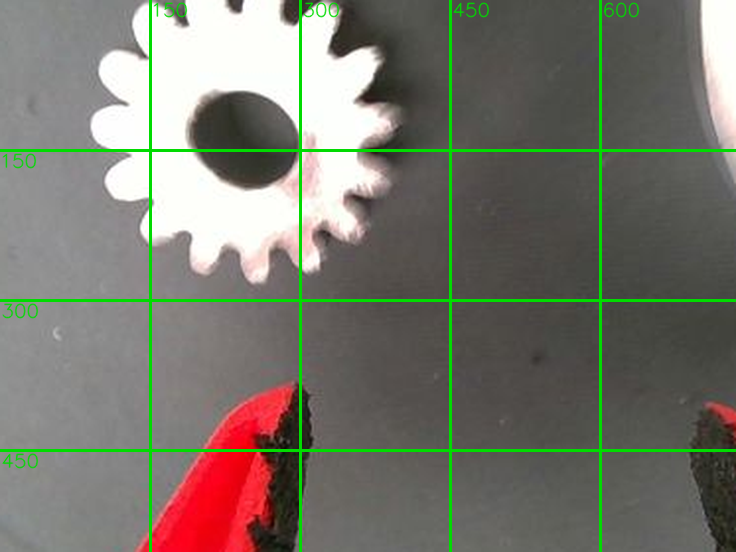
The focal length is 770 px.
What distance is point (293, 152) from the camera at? 5.0 inches
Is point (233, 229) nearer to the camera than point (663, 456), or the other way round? Point (233, 229)
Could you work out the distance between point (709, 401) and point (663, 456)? 0.6 inches
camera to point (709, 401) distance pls 5.6 inches
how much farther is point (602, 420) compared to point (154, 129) 1.1 inches
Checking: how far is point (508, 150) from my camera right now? 4.9 inches
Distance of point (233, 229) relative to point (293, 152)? 0.7 inches
